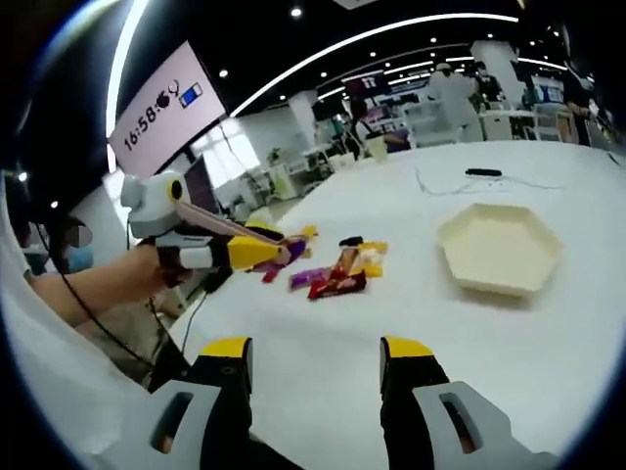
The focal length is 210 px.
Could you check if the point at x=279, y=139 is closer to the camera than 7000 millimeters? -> Yes
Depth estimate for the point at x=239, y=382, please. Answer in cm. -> Approximately 6.0 centimeters
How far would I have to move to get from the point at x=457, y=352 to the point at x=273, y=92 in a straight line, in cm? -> Approximately 594.1 centimeters
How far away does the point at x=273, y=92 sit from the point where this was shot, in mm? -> Approximately 4302 millimeters
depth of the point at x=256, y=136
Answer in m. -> Approximately 4.509 meters
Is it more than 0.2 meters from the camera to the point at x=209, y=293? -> Yes
